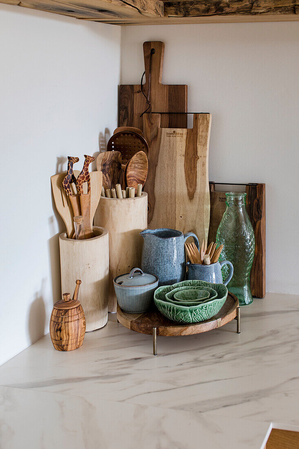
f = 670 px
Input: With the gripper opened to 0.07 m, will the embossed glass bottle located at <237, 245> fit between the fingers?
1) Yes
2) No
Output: 2)
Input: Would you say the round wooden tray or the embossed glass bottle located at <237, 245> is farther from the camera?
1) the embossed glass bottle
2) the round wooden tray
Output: 1)
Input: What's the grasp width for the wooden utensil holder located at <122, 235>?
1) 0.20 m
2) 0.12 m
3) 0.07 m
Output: 2)
